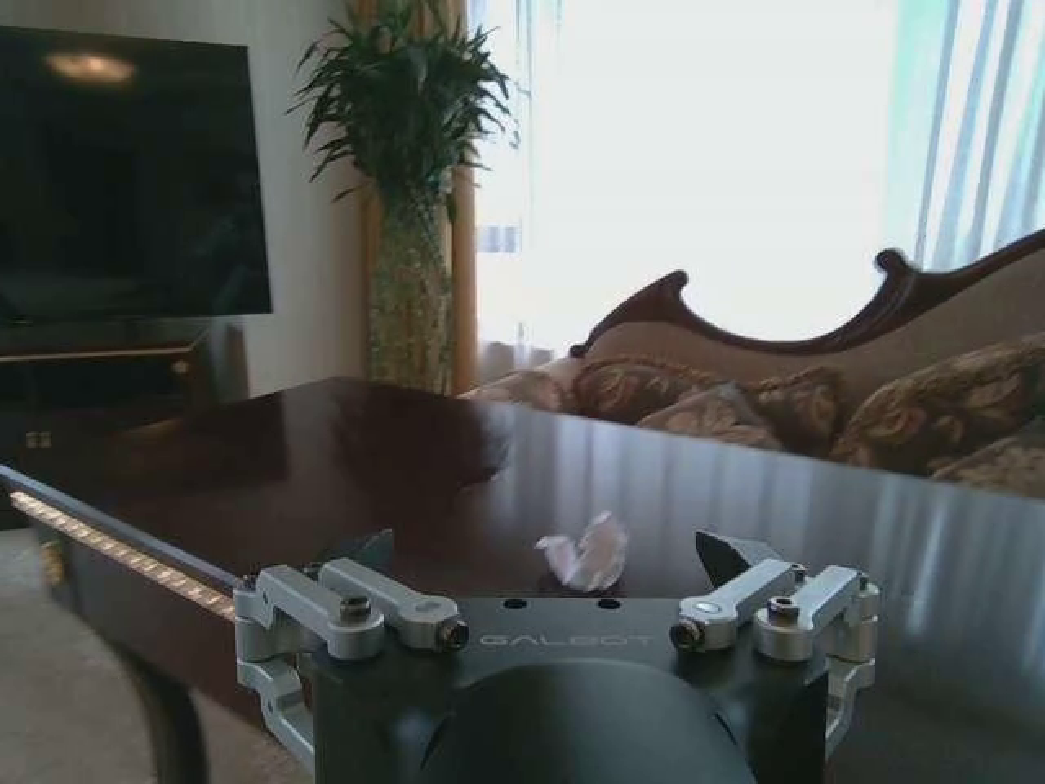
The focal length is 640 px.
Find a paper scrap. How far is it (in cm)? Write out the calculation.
Position in the image: (588, 551)
Edges: (552, 573), (627, 541)
Apparent size = √((627 - 552)² + (573 - 541)²) = 82 px
Actual size ≈ 5.6 cm
Distance from the camera = focal length · actual size / apparent size = 640 · 5.6 / 82 = 43.7 cm
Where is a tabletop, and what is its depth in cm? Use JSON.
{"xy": [327, 474], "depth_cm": 62.1}
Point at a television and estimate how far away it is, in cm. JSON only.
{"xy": [131, 162], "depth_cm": 213.8}
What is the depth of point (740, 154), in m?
2.25
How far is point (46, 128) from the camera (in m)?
2.03
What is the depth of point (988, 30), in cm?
185.4
